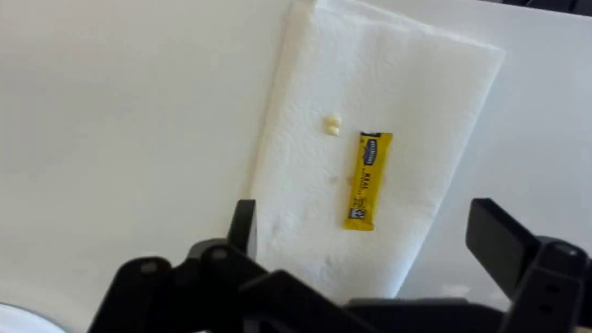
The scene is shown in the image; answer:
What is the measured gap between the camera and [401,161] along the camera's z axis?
370mm

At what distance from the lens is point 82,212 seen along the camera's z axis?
0.375 m

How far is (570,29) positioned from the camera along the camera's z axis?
1.123 ft

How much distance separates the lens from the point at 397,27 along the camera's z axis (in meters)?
0.331

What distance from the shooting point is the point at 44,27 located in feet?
1.045

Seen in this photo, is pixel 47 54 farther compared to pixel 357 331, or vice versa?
pixel 47 54

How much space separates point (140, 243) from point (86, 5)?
0.219 metres

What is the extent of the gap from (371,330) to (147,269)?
0.200ft

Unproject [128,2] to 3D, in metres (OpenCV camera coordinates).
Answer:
(-0.136, -0.132, 0.316)

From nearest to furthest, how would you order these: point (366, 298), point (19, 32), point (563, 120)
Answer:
point (19, 32) → point (563, 120) → point (366, 298)

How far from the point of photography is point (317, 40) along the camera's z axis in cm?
33.1

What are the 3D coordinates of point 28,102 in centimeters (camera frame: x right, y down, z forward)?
(-23.1, -5.5, 33.8)

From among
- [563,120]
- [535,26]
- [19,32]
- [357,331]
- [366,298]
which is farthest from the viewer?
[366,298]

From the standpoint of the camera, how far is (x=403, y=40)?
0.334m

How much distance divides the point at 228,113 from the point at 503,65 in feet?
0.806

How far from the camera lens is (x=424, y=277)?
0.422 metres

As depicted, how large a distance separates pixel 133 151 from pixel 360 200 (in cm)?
21.7

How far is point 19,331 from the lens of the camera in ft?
1.289

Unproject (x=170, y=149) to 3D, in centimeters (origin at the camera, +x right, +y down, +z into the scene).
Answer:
(-11.5, -1.6, 35.9)

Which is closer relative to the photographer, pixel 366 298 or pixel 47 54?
pixel 47 54

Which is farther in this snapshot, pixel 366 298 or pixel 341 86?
pixel 366 298

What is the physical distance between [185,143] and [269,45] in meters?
0.116

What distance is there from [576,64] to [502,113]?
72 millimetres
